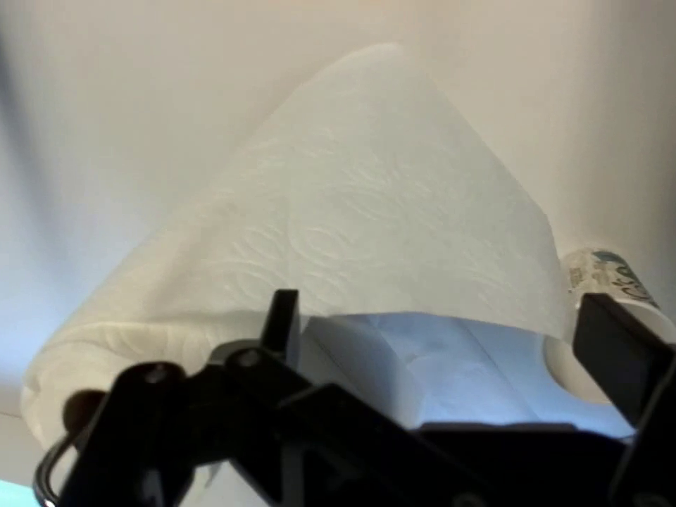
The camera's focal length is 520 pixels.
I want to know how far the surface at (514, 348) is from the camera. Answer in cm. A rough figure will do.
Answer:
50
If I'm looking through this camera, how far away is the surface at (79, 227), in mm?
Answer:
605
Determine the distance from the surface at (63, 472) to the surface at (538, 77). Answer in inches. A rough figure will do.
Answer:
15
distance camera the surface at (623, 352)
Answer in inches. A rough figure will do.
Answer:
5
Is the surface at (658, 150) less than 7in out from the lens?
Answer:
no
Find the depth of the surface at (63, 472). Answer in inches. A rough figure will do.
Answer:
8
